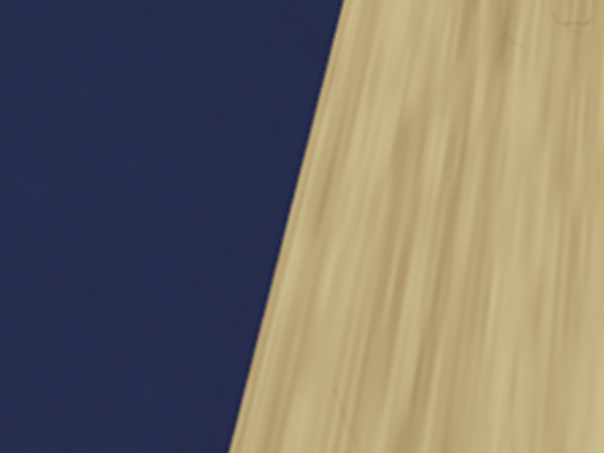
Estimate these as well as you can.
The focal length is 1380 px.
Question: What's the range from the camera to the spot at pixel (102, 25)?
Answer: 125 cm

Question: I want the one farther from the camera, the spot at pixel (437, 411) or the spot at pixel (596, 176).
Answer: the spot at pixel (596, 176)

Question: Can you estimate how far the spot at pixel (102, 25) is from the spot at pixel (419, 158)?
Answer: 110 cm

Question: Range to the spot at pixel (419, 158)?
Answer: 18 cm

